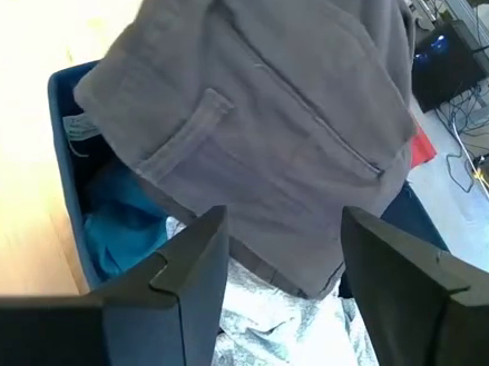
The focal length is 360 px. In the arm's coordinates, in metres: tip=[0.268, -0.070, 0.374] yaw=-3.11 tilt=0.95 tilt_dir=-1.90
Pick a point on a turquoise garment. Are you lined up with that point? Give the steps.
Turquoise garment: at (125, 220)
Spot straight below the gripper: (111, 329)
Error right in the picture: about -0.024 m (as if seen from straight overhead; perspective puts the point's pixel right of the landing spot)
Error up in the picture: about 0.071 m
Picture right, in the arm's axes = (cos(yaw), sin(yaw)) = (cos(-3.11), sin(-3.11)) = (-1.000, -0.032)
Picture up, in the arm's axes = (-sin(yaw), cos(yaw)) = (0.032, -1.000)
Move = error right * picture right + error up * picture up = -0.024 * (-1.000, -0.032) + 0.071 * (0.032, -1.000) = (0.026, -0.070) m
Target = tip + move = (0.268, -0.070) + (0.026, -0.070) = (0.294, -0.140) m
Distance to move = sqrt(0.026^2 + (-0.070)^2) = 0.075 m
Lined up (within 0.02 m)? 0.075 >= 0.02, so no
